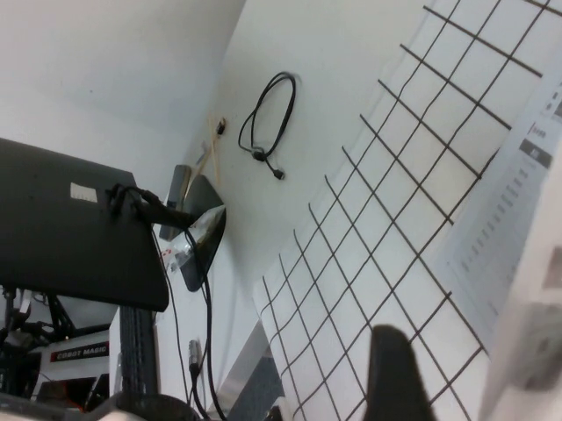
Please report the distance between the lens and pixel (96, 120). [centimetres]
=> The depth is 144 cm.
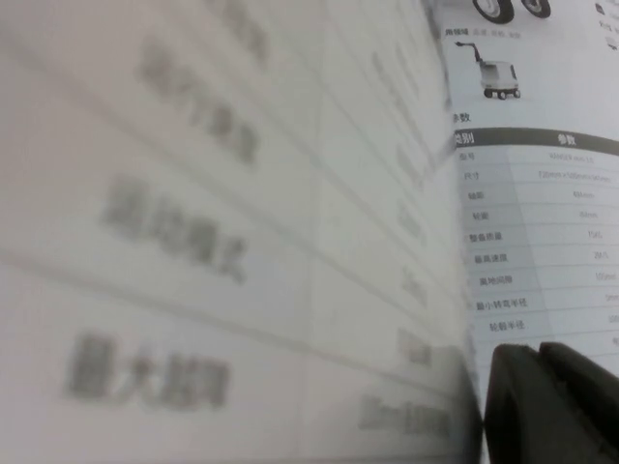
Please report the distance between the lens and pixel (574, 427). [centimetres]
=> The depth is 8 cm.
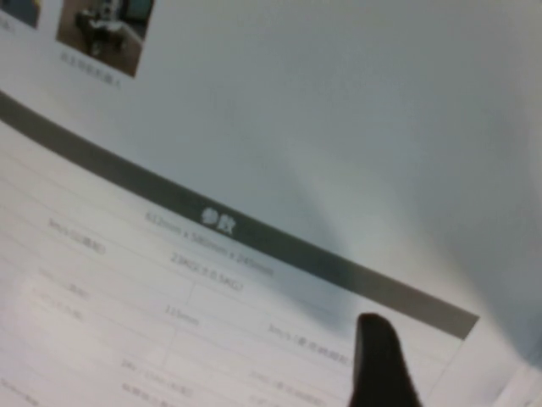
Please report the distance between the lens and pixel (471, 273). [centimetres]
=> The depth is 13 cm.
